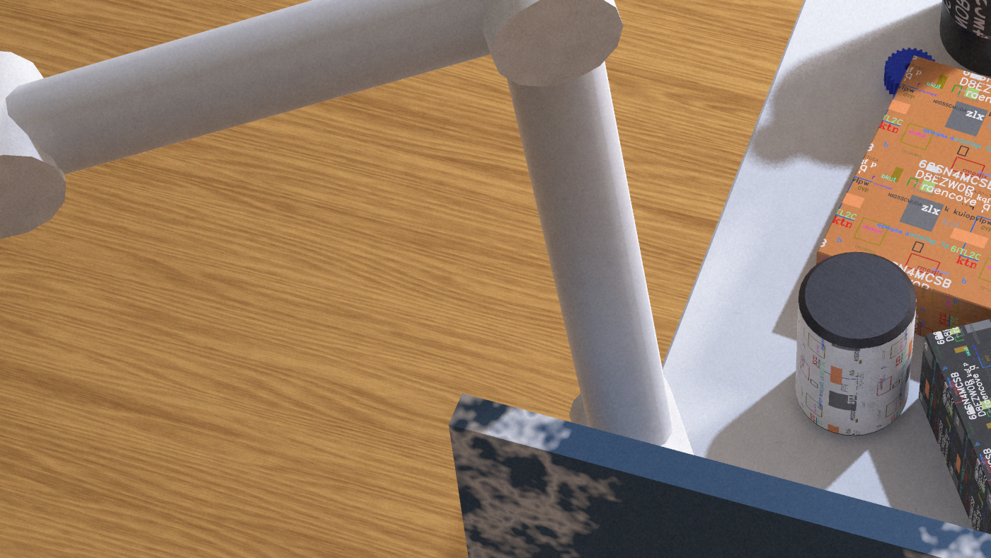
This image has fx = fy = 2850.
Question: How long would a straight line from pixel [577, 95] to the can at [854, 343] be?
Answer: roughly 0.50 metres

Question: Pixel [4, 205] to pixel [592, 279], how far?
Answer: roughly 0.30 metres

Question: Of pixel [142, 172] and the can at [854, 343], is the latter farther from the camera?
Answer: no

Question: How far off is pixel [890, 426] from whoever took this picture?
Answer: roughly 1.87 metres

Question: From where the camera stands, is pixel [577, 95] or pixel [393, 173] closer?
Answer: pixel [577, 95]

Question: How far apart, point to point, are pixel [393, 173] and pixel [142, 172]?
Answer: roughly 0.25 metres

Question: Based on this photo, what's the distance between pixel [890, 426] and pixel [548, 294]?
Answer: roughly 0.91 metres

